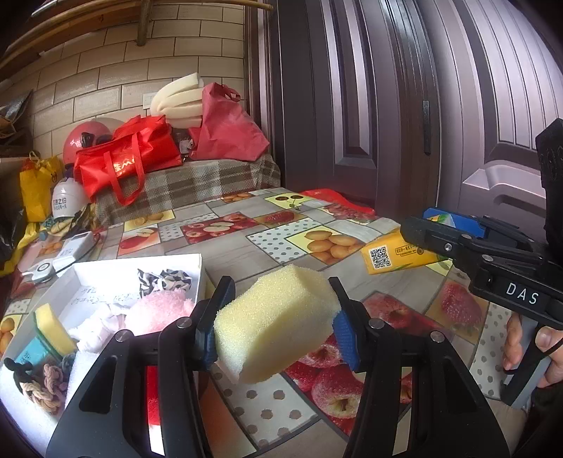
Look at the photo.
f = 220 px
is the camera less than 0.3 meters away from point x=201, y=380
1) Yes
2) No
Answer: 1
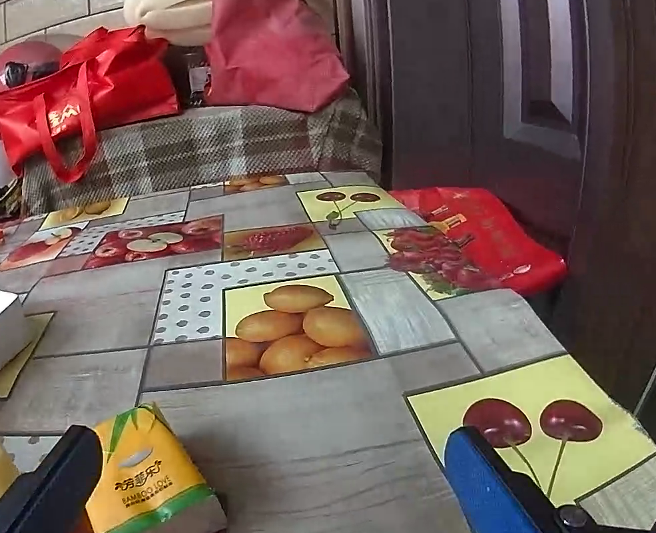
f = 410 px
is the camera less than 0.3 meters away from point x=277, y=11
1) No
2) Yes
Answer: 1
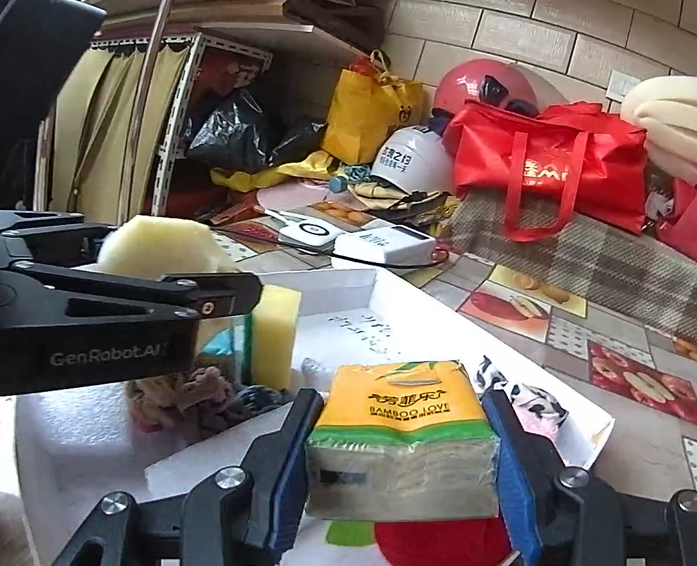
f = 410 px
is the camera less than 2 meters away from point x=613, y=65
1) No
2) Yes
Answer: 2
